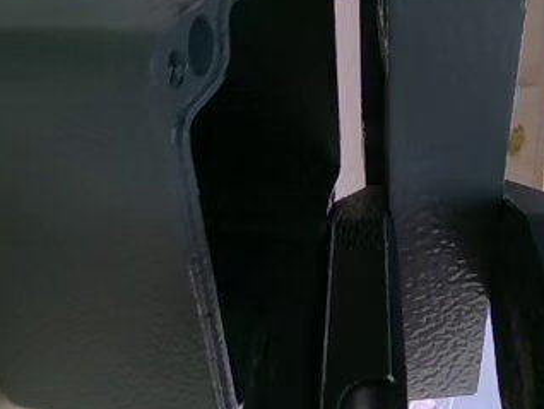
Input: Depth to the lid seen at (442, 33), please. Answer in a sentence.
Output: From the lens, the lid seen at (442, 33) is about 7.5 cm away.
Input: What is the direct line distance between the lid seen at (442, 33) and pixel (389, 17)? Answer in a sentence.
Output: As the crow flies, the lid seen at (442, 33) to pixel (389, 17) is 0.6 cm.
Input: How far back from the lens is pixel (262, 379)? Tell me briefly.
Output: Along the camera's viewing axis, pixel (262, 379) is 6.6 cm out.
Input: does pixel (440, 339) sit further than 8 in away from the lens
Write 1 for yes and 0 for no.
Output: 0
